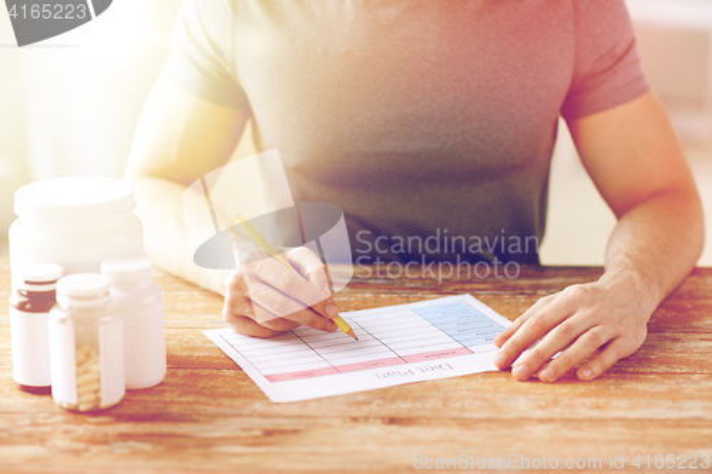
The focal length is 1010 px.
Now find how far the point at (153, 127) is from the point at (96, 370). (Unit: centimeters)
Estimated: 50.6 cm.

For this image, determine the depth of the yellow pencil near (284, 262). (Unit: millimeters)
Roughly 894 mm.

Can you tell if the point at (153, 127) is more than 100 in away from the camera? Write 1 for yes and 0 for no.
0

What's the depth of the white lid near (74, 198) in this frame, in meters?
Somewhere near 0.779 m.

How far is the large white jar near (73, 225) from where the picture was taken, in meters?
Roughly 0.763 m.

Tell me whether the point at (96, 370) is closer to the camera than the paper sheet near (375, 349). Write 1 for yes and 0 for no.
1

